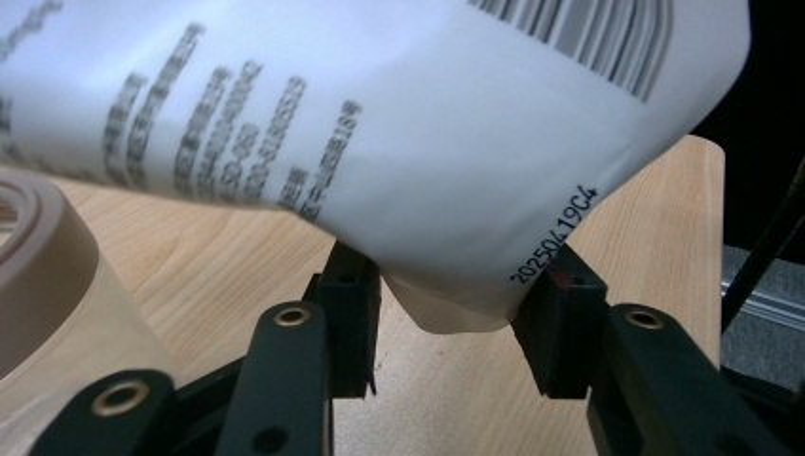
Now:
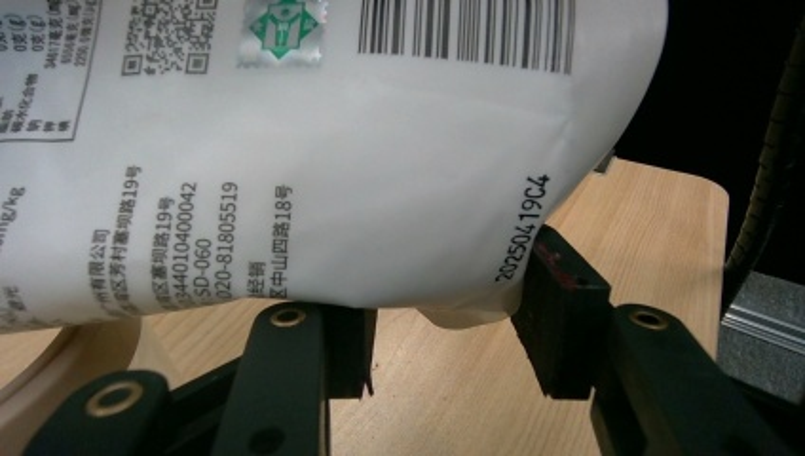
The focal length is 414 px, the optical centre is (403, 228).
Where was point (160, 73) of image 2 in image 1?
out of view
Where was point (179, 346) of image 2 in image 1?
[160, 312]
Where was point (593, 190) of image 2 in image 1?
hidden
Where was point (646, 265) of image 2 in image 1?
[644, 217]
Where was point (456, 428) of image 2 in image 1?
[456, 378]
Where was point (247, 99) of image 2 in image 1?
out of view
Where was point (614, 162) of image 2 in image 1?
hidden
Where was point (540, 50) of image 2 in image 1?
moved
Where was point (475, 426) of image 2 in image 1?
[475, 376]
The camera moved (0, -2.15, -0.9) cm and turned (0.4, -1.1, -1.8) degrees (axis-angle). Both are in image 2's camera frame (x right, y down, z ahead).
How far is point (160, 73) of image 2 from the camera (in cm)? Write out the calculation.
Same point in image 1: out of view, so can't triangulate
Depth ~ 6.3 cm
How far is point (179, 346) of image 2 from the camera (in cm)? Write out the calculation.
Same point in image 1: (160, 312)
Lens distortion: small
Corrected for the turn = (160, 312) rotated by (-0.4, 1.1, 1.8) degrees = (168, 307)
Disparity in y = 307 - 346 = -39 px
Pixels from centre = 307 - 228 = 79 px
Depth = (focal length * move down - pixels from centre * move ahead) / disparity = (414 * (-2.15) - 79 * (-0.9)) / (-39) = (-890.1 - (-71.1)) / (-39) = -819 / (-39) = 21.0 cm
